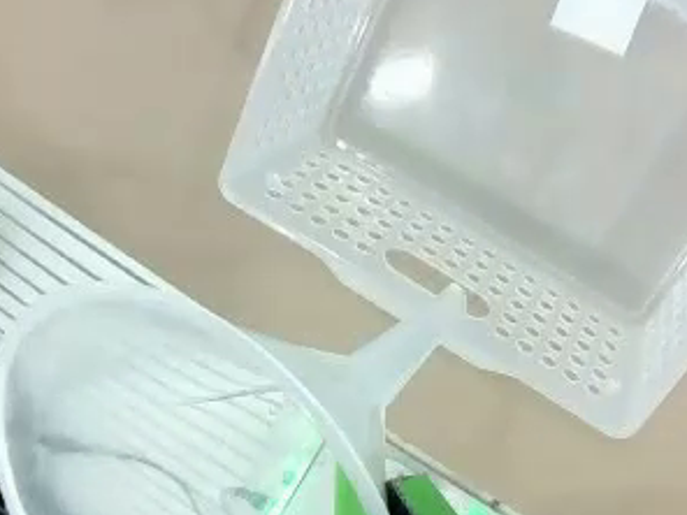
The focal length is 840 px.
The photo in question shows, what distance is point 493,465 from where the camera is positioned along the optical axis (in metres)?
0.472

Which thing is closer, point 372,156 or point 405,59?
point 405,59

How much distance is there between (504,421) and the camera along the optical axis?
45.6 centimetres

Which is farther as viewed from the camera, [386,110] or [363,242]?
[386,110]

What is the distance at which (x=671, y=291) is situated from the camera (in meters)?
0.381

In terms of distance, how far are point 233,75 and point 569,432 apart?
0.265 meters

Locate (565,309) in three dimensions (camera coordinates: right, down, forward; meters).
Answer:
(0.107, 0.025, 0.398)

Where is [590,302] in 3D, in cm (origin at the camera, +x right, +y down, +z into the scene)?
(12.3, 2.2, 40.5)

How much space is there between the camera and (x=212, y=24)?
431mm

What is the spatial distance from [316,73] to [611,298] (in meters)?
0.179

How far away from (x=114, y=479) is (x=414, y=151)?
0.265 metres

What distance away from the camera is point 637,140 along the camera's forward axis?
1.197ft

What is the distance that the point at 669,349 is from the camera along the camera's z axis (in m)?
0.337

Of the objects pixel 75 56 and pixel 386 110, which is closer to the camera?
pixel 386 110

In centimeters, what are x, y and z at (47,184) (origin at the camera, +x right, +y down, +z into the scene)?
(-19.4, -4.9, 52.8)

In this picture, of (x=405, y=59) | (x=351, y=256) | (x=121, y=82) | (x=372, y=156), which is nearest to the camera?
(x=351, y=256)

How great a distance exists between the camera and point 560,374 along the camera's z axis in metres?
0.354

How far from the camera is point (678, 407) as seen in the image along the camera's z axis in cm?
40.9

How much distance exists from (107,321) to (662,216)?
290 mm

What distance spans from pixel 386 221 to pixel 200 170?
13.1 cm

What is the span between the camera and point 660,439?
1.377ft

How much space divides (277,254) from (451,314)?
0.145 metres

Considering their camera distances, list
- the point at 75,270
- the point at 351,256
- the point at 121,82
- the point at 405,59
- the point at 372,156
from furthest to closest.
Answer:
the point at 75,270 > the point at 121,82 > the point at 372,156 > the point at 405,59 > the point at 351,256
